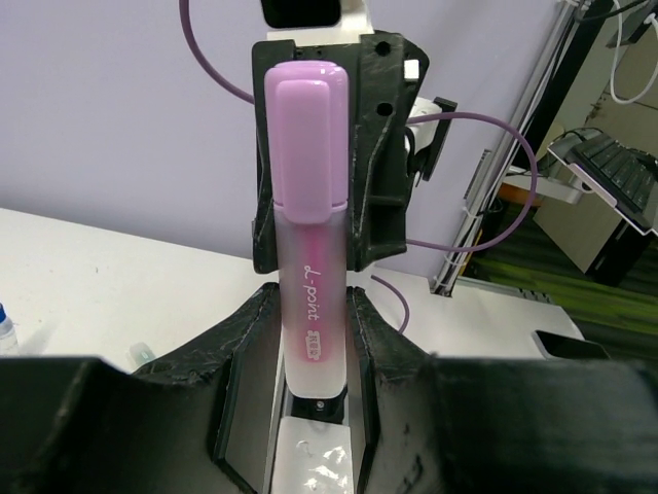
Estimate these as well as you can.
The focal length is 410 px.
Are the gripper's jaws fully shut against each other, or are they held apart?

They are held apart, with an object between them.

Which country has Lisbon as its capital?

Portugal

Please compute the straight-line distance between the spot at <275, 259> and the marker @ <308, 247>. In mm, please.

Around 15 mm.

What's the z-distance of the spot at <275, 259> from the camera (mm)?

Around 135 mm.

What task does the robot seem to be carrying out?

It seems to be holding up a pink marker, perhaps to pass it between two grippers.

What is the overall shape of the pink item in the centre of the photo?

It is long and narrow with rounded ends.

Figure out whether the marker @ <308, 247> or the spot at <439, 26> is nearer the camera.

The marker @ <308, 247>.

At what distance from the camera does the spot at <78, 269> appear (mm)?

Around 662 mm.

